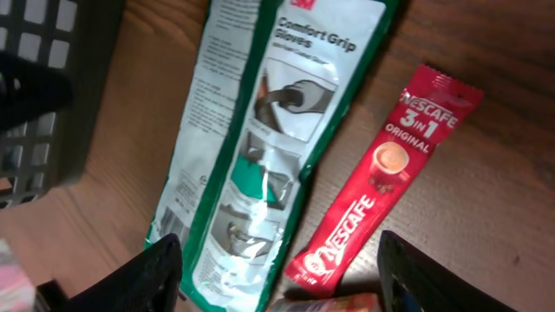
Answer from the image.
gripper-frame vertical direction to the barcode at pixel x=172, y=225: down
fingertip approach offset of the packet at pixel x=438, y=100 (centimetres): 7.1
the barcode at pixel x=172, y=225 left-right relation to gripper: left
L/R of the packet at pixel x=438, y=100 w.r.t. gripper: right
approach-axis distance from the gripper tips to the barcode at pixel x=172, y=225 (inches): 4.9
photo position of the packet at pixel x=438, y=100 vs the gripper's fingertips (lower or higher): higher
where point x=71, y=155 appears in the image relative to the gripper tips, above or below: above
